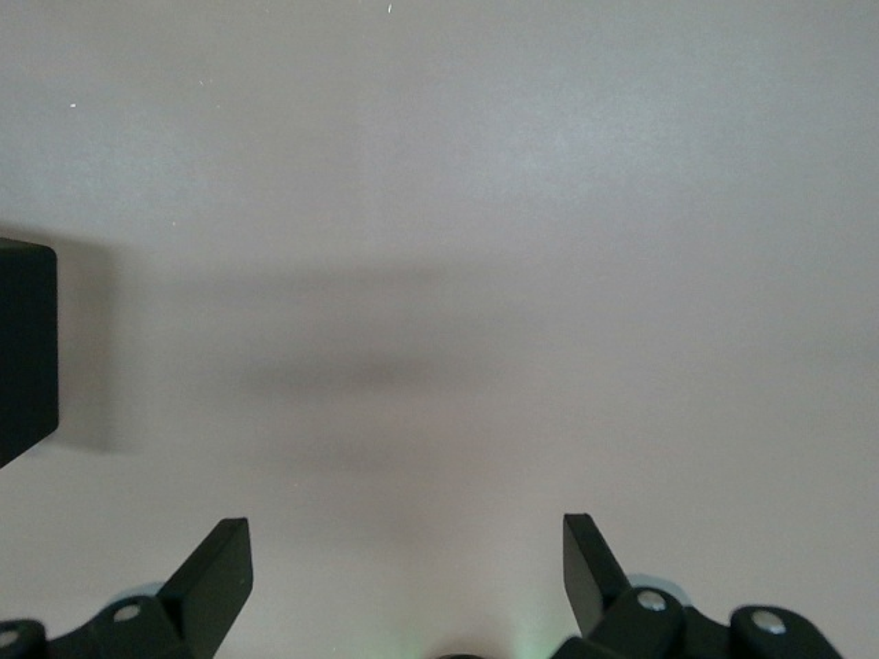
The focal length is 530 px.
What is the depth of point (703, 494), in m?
0.589
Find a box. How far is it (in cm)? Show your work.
Position in the image: (25, 342)
Endpoints: (29, 243), (29, 448)
Size in pixels = 448 - 243 = 205 px
True size: about 22.2 cm
Depth = focal length * true size / size in pixels = 530 * 22.2 / 205 = 57.4 cm
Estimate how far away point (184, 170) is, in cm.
54.8
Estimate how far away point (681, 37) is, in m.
0.487
